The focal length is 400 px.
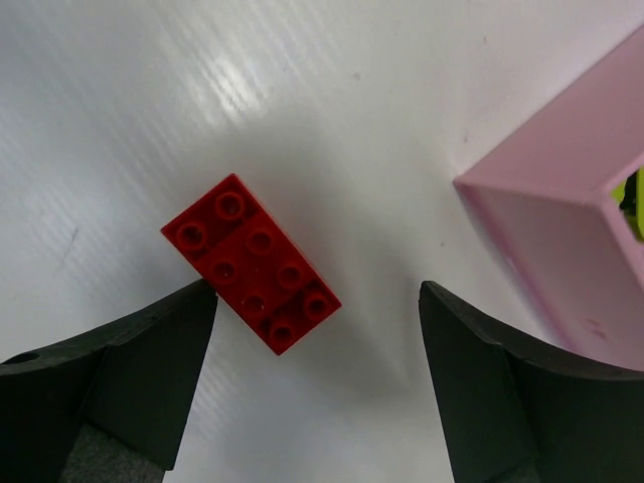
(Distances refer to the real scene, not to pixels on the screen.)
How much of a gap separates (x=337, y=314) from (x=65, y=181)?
113 millimetres

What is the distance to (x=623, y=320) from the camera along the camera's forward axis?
0.416 feet

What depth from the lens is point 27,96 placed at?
0.13m

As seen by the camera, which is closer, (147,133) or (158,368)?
(158,368)

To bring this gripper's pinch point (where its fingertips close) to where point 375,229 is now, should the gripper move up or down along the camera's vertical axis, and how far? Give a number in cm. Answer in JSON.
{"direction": "up", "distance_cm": 2.3}

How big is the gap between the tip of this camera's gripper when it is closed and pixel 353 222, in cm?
3.2

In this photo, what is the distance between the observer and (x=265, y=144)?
5.79 inches

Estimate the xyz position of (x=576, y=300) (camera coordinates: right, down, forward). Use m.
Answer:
(0.093, 0.023, 0.148)

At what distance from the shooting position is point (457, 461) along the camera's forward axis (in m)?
0.10

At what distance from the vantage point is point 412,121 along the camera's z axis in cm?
15.6

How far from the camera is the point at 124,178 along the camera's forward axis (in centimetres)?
14.0

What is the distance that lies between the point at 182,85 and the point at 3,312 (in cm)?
10.5

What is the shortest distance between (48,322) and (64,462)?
0.10 m

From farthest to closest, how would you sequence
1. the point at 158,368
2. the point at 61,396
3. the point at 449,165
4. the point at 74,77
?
the point at 449,165, the point at 74,77, the point at 158,368, the point at 61,396

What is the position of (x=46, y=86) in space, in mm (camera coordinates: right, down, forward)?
(-94, -51, 129)

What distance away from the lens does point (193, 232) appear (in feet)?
0.40

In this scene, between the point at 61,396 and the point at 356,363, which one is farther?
the point at 356,363

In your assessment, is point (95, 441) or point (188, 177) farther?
point (188, 177)

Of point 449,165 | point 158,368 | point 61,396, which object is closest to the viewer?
point 61,396

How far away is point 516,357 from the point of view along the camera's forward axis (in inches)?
2.99

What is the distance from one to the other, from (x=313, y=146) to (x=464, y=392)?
0.325 ft

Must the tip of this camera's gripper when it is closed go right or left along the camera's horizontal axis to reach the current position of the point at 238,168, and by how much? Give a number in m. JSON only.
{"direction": "left", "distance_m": 0.028}

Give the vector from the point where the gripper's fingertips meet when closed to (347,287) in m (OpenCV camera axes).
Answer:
(0.013, 0.001, 0.017)

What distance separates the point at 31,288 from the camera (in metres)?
0.14

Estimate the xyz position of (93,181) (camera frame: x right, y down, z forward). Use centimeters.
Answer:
(-8.4, -2.0, 13.8)

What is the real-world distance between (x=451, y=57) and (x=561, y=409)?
0.451ft

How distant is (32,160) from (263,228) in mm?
85
